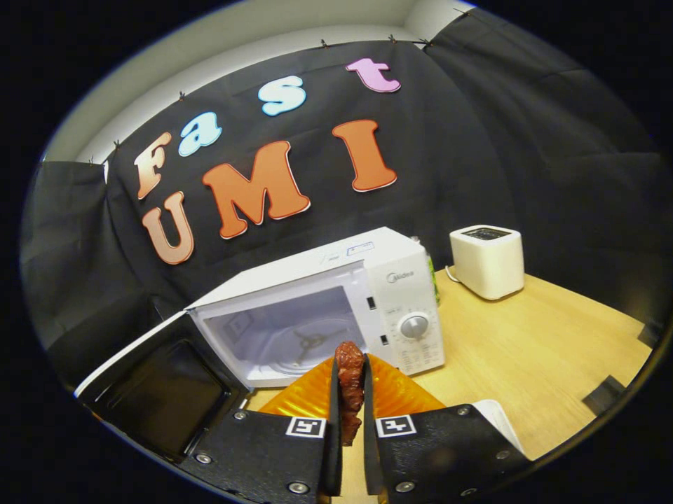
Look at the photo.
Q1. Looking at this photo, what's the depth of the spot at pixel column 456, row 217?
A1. approximately 28.6 inches

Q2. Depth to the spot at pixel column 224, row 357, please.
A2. approximately 13.3 inches

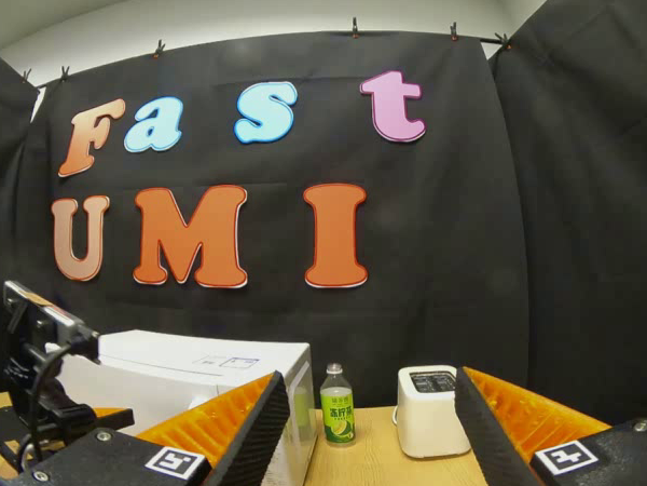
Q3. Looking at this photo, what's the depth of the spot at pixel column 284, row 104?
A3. approximately 37.8 inches

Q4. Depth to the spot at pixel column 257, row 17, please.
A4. approximately 61.8 inches

